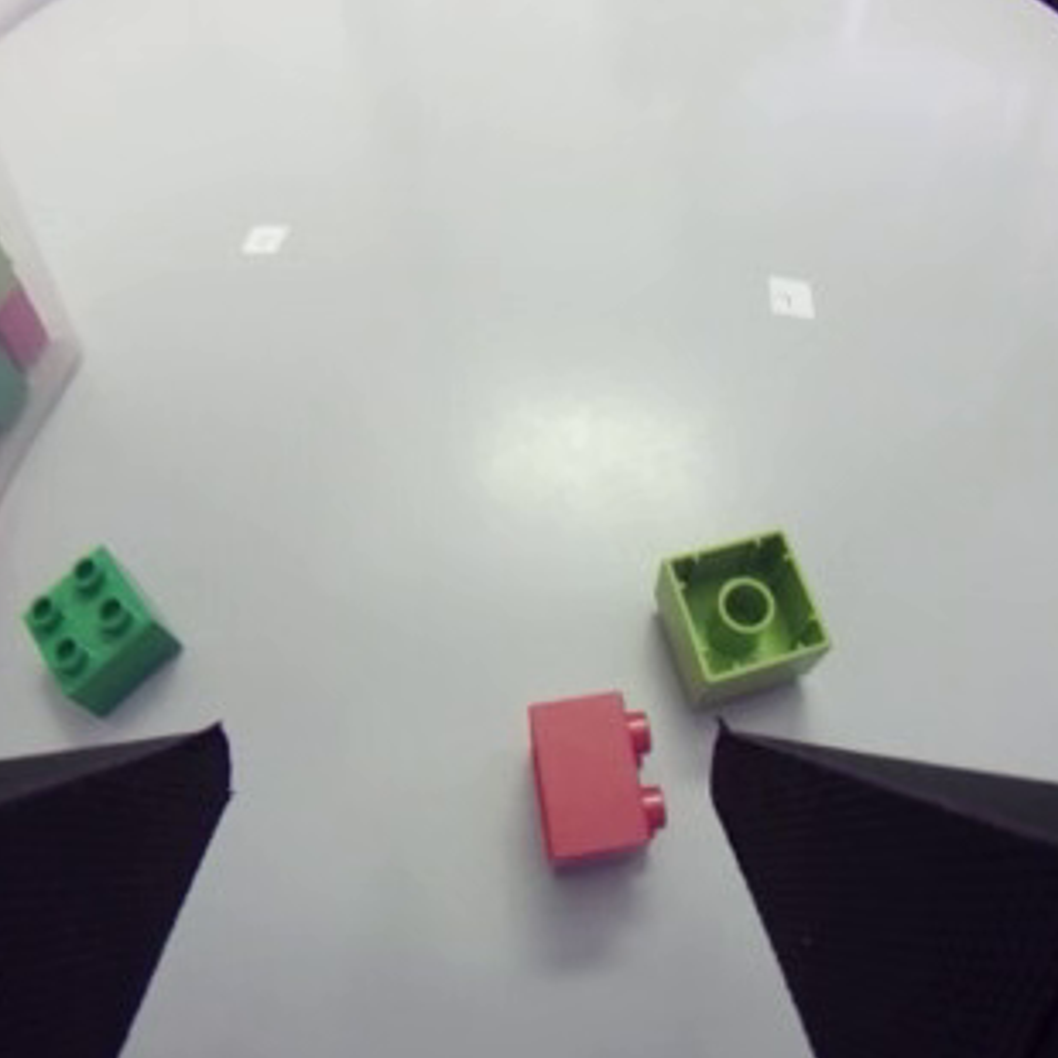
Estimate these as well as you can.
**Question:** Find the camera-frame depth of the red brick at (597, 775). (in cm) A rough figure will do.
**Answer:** approx. 14 cm

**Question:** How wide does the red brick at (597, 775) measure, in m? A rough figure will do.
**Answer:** approx. 0.02 m

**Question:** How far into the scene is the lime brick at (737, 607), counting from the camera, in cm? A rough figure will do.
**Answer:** approx. 18 cm

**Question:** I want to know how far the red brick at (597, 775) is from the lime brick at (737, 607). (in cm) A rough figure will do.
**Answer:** approx. 6 cm

